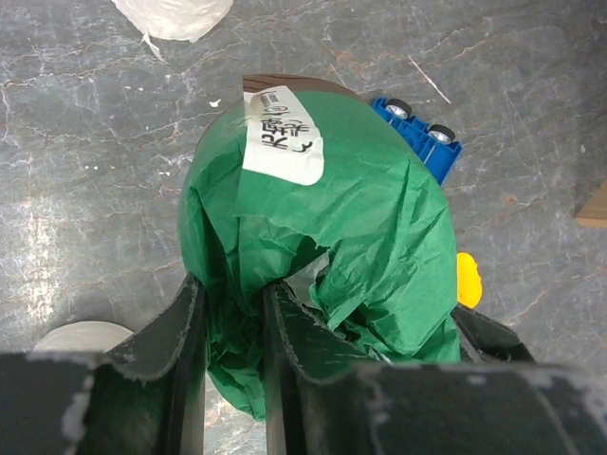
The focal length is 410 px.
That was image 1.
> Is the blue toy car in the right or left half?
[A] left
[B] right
[B]
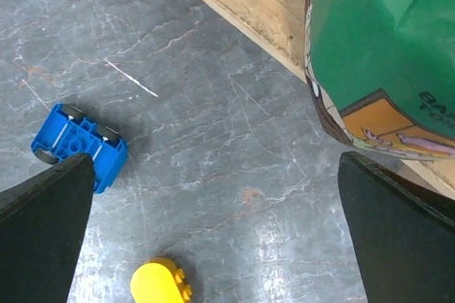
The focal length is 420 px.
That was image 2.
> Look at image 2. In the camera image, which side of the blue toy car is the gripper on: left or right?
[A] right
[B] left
[A]
